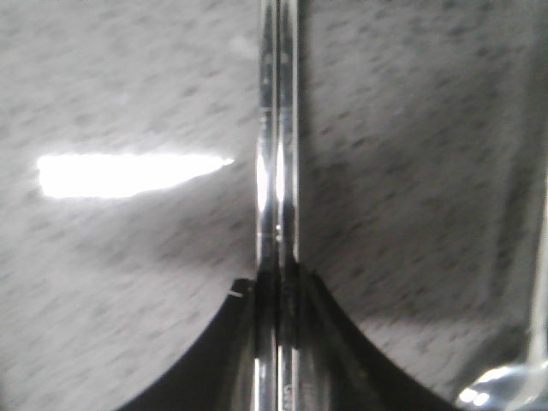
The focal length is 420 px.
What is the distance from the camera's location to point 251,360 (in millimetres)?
93

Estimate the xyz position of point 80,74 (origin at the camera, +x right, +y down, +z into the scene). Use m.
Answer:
(-0.051, -0.032, 0.114)

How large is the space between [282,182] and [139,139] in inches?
1.67

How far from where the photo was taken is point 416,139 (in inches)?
4.61

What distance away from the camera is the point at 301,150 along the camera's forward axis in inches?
4.65

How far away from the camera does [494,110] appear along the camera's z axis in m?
0.114

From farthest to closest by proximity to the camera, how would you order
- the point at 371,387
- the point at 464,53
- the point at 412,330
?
the point at 412,330
the point at 464,53
the point at 371,387

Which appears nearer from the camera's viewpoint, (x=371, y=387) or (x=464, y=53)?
(x=371, y=387)

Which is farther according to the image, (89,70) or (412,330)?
(412,330)

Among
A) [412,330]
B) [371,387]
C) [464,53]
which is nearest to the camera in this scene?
[371,387]

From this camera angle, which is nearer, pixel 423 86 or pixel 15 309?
pixel 423 86

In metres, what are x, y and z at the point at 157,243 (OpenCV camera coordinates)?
(-0.035, 0.015, 0.129)

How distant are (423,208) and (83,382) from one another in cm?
12.6

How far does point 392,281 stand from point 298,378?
4.2 cm

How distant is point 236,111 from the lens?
4.57 inches

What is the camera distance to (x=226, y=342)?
0.081 m

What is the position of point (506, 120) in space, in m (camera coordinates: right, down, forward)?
(0.064, -0.020, 0.115)

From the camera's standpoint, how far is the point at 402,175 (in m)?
0.120

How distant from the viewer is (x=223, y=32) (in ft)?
0.360

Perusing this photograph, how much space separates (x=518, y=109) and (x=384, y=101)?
1.40 inches

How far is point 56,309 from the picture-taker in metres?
0.137

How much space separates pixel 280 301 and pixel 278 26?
0.077 metres

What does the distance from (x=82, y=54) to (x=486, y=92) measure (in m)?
0.108
